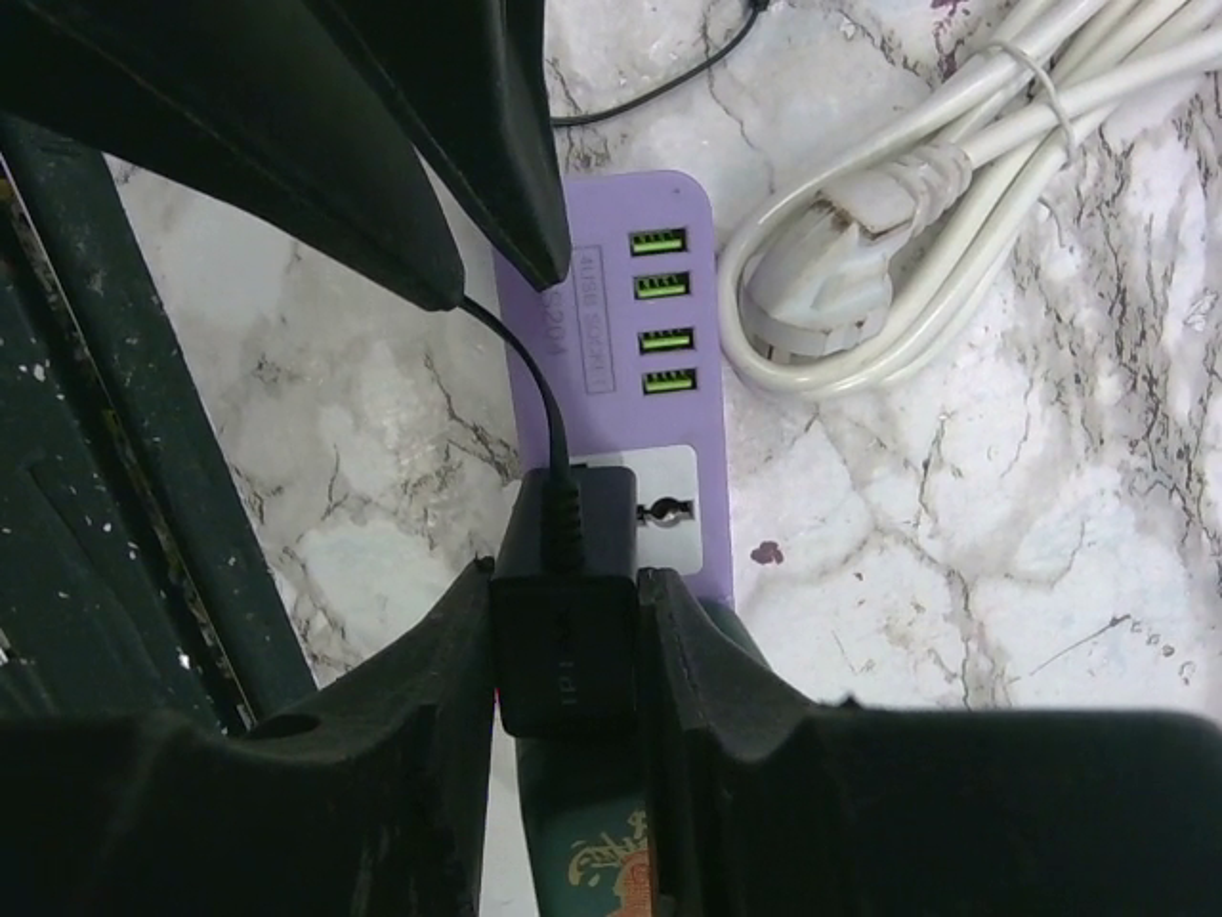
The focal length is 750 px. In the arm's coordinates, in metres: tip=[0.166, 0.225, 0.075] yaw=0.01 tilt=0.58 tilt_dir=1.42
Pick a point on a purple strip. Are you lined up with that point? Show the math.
Purple strip: at (611, 213)
Spot straight below the gripper: (587, 561)
Gap right in the image ≈ 0.010 m
Gap up in the image ≈ 0.066 m
Image right, in the arm's axes = (cos(yaw), sin(yaw)) = (cos(0.01), sin(0.01)) = (1.000, 0.010)
Image up, in the arm's axes = (-sin(yaw), cos(yaw)) = (-0.010, 1.000)
Move = gap right · image right + gap up · image up = 0.010 · (1.000, 0.010) + 0.066 · (-0.010, 1.000) = (0.009, 0.066) m
New position = tip + move = (0.166, 0.225) + (0.009, 0.066) = (0.175, 0.291) m
Distance to move = √(0.009² + 0.066²) = 0.067 m
Lined up (within 0.02 m)? 0.067 ≥ 0.02, so no
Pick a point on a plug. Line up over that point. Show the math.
Plug: at (564, 669)
Spot straight below the gripper: (587, 561)
Gap right in the image ≈ -0.005 m
Gap up in the image ≈ -0.012 m
Image right, in the arm's axes = (cos(yaw), sin(yaw)) = (cos(0.01), sin(0.01)) = (1.000, 0.010)
Image up, in the arm's axes = (-sin(yaw), cos(yaw)) = (-0.010, 1.000)
Move = gap right · image right + gap up · image up = -0.005 · (1.000, 0.010) + (-0.012) · (-0.010, 1.000) = (-0.005, -0.012) m
New position = tip + move = (0.166, 0.225) + (-0.005, -0.012) = (0.161, 0.213) m
Distance to move = √((-0.005)² + (-0.012)²) = 0.013 m
Lined up before the move (within 0.02 m)? 0.013 < 0.02, so yes
